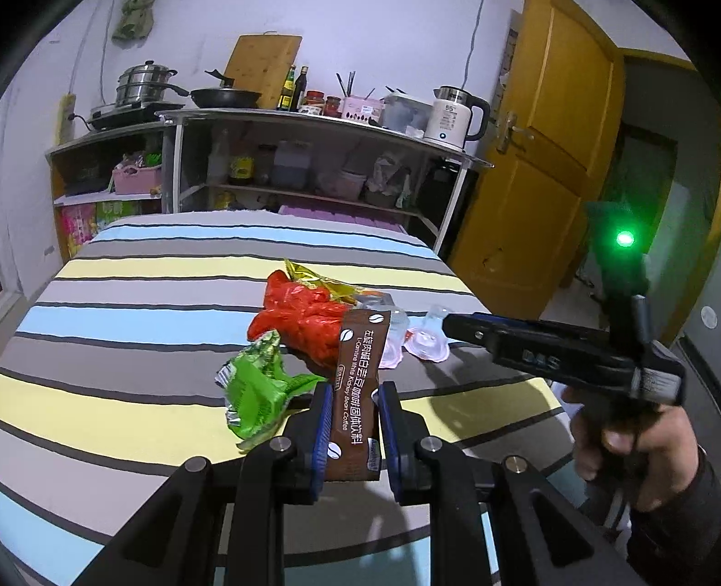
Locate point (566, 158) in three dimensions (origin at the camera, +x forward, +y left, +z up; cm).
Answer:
(95.0, -96.5, 65.9)

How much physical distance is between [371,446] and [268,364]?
0.10 meters

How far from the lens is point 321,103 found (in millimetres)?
1001

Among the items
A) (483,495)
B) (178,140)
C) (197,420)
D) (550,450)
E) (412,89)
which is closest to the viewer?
(483,495)

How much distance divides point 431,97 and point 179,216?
1.27m

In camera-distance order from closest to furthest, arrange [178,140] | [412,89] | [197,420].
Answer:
[197,420] < [178,140] < [412,89]

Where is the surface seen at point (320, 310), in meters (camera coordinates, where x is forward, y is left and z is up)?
(0.200, 0.029, -0.012)

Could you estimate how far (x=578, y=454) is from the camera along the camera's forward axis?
0.12m

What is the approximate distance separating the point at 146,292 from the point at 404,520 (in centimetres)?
29.6

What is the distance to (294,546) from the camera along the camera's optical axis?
0.314 feet

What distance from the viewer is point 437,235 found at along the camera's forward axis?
1.05 m

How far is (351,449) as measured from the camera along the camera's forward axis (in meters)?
0.10

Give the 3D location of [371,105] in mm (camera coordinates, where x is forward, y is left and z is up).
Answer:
(893, -44, 714)

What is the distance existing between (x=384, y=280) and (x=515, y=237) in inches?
43.25

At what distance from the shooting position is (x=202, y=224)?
372 mm

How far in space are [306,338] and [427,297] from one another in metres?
0.20

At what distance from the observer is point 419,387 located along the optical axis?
216 millimetres

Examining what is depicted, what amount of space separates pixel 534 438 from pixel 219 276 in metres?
0.35

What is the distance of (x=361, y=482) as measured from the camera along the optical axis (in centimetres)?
13.8

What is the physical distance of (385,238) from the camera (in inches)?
18.81

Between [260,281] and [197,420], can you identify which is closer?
[197,420]

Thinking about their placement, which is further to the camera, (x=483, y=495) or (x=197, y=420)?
(x=197, y=420)

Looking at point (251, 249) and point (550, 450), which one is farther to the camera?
point (251, 249)
